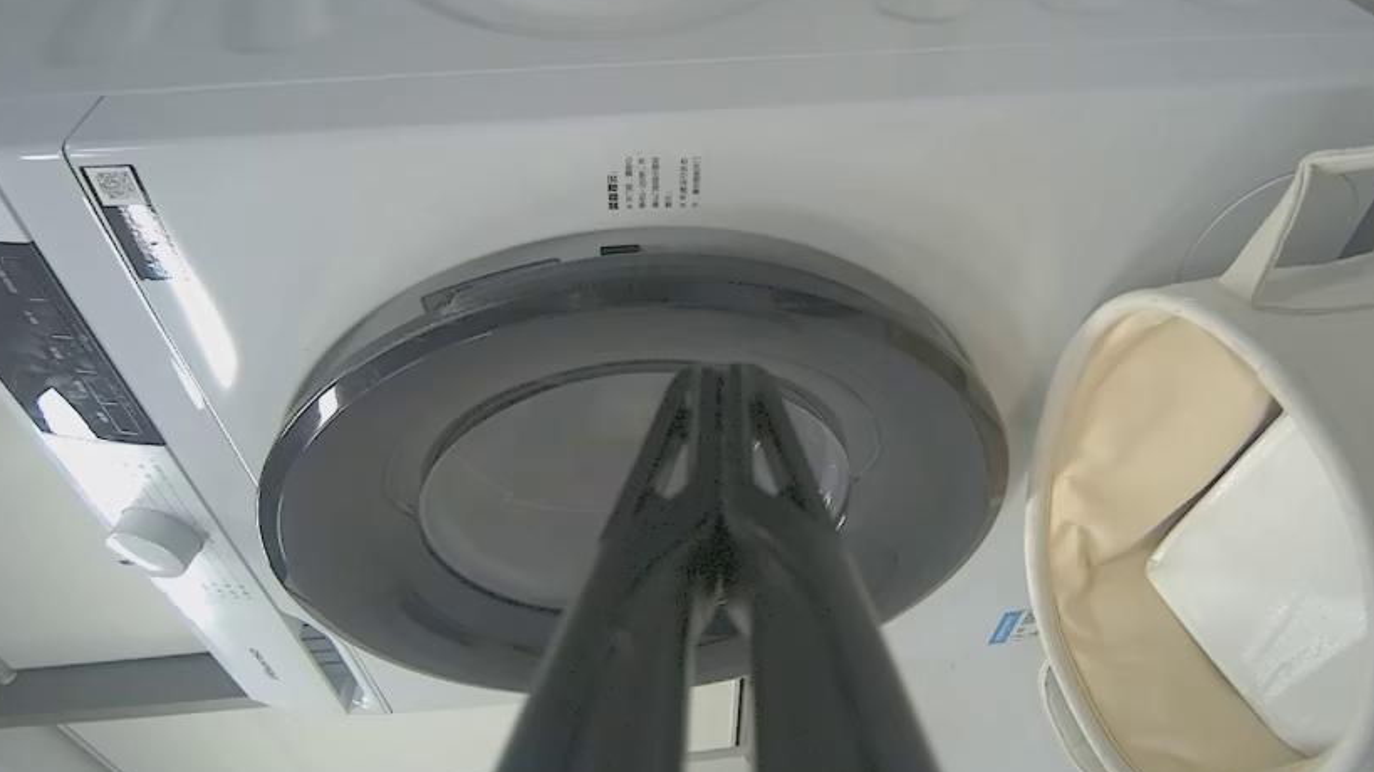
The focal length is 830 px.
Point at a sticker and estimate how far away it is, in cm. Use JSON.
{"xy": [656, 183], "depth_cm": 41.2}
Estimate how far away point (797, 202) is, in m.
0.43
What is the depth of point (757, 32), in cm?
45.3
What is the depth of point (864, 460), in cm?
54.7
